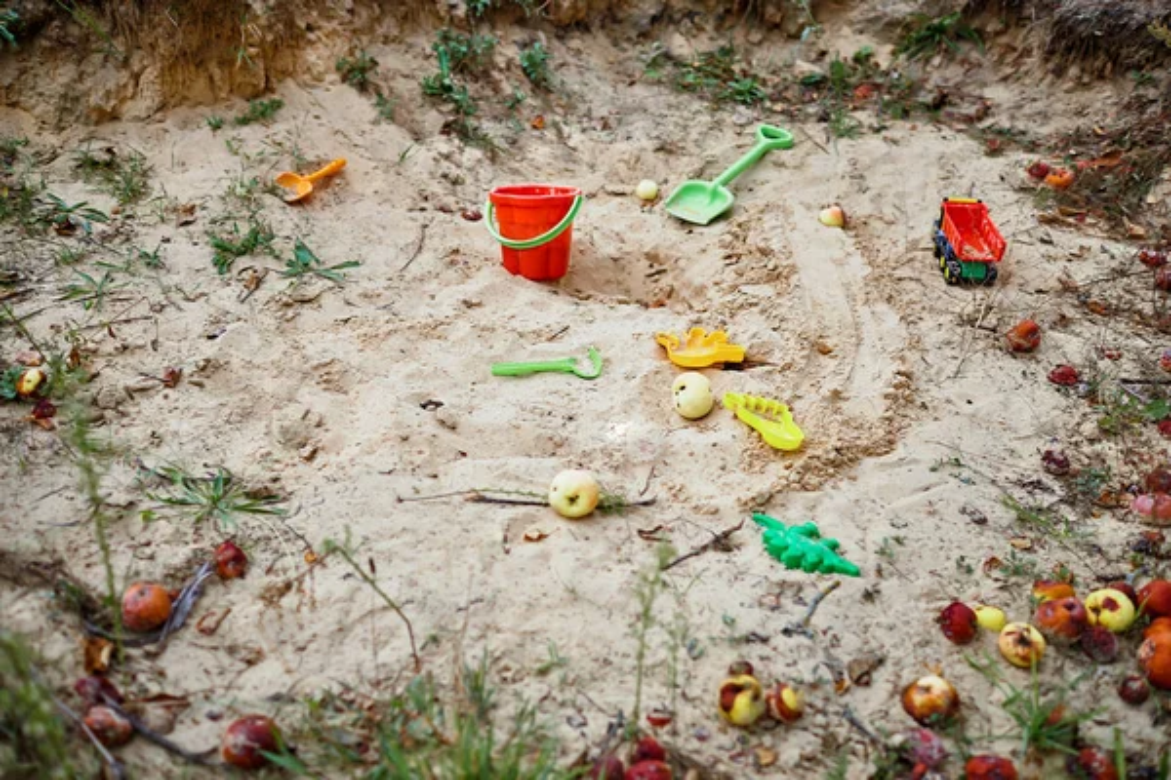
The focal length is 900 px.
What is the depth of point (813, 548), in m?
2.486
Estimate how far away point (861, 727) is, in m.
2.090
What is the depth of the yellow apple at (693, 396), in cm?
304.1
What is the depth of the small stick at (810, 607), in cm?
233.0
